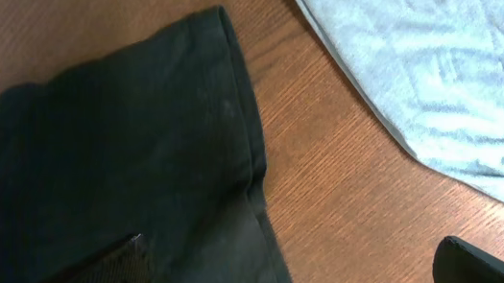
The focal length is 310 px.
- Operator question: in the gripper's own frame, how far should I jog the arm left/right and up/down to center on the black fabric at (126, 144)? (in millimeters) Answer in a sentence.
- The gripper should go 133 millimeters to the left and 38 millimeters down.
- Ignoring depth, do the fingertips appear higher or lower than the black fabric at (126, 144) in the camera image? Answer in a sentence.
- In the camera image, the fingertips appear lower than the black fabric at (126, 144).
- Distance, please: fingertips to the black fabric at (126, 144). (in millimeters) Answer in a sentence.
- The black fabric at (126, 144) is located 205 millimeters from the end effector's fingertips.
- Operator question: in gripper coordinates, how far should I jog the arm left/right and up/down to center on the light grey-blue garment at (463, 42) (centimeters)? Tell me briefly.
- It's 11.4 centimeters to the right and 4.3 centimeters up.
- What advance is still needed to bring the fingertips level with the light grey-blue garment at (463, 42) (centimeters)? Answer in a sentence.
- In the gripper's forward direction, the gap from the tips to the light grey-blue garment at (463, 42) measures 14.3 centimeters.
